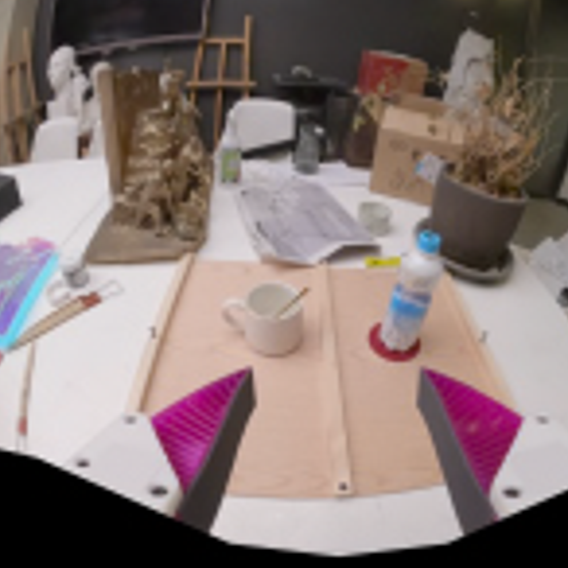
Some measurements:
- Do you see a long white tabletop anywhere? Yes or no?
- Yes
- how far away is the spot at (398, 48) from the camera in this shot
[cm]
- Approx. 201 cm
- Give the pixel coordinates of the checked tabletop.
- No checked tabletop in view, so I can't say.
